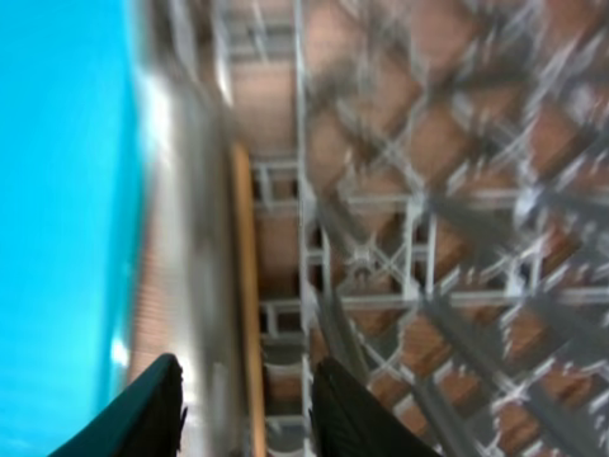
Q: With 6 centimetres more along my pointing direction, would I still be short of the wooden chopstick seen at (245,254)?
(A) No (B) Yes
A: (B) Yes
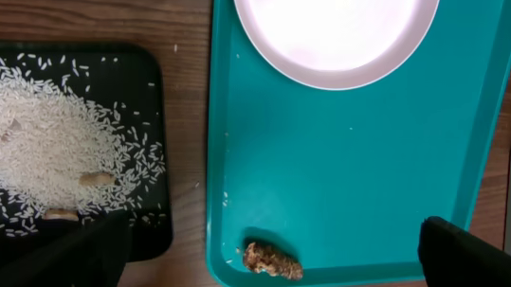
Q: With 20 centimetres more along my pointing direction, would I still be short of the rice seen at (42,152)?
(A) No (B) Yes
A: (A) No
